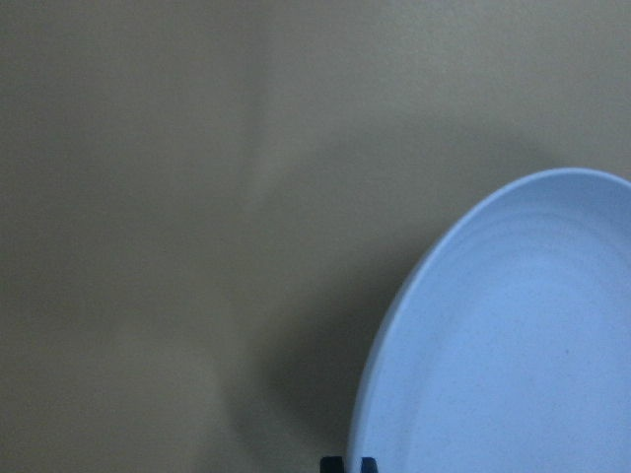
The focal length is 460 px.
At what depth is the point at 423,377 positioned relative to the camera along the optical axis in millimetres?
185

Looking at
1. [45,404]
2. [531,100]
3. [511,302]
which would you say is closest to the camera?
[45,404]

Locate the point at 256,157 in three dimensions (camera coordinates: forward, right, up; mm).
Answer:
(199, -26, 36)

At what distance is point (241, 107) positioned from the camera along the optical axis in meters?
0.20

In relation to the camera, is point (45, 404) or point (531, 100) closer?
point (45, 404)

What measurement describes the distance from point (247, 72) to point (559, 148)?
160 mm

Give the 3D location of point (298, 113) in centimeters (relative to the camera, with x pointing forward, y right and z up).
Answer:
(20.2, -0.8, 5.5)

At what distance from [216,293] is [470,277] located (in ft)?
0.36

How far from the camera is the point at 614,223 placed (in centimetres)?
21.5

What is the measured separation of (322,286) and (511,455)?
11.1 cm

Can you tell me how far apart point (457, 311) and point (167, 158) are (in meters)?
0.14

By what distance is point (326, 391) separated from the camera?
21.0cm

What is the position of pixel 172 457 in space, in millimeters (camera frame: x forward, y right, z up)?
(195, -61, -93)

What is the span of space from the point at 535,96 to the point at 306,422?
0.20m

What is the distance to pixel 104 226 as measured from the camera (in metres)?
0.19

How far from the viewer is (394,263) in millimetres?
215

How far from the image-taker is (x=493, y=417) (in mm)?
199

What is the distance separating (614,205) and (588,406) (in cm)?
9.5

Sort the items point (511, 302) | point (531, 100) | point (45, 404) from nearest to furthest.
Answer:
point (45, 404), point (511, 302), point (531, 100)

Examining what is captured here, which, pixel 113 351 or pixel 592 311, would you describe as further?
pixel 592 311

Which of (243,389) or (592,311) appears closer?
(243,389)

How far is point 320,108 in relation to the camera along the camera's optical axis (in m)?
0.20

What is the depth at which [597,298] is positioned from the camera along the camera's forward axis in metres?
0.22
